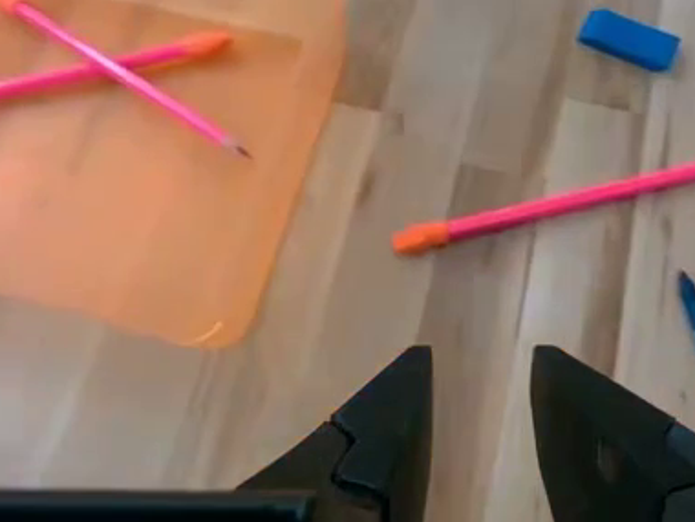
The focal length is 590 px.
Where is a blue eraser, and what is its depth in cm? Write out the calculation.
Pixel: (613, 35)
Edges: (585, 22), (674, 57)
Span in pixels = √((674 − 585)² + (57 − 22)²) = 96 px
Actual span ≈ 4.9 cm
Depth = focal length × actual span / span in pixels = 590 × 4.9 / 96 = 30.1 cm
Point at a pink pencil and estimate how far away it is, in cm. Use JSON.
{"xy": [430, 233], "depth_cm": 26.8}
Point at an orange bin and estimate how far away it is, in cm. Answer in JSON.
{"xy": [53, 196], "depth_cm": 27.5}
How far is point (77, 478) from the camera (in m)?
0.24
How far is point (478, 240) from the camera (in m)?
0.27
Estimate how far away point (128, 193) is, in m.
0.28
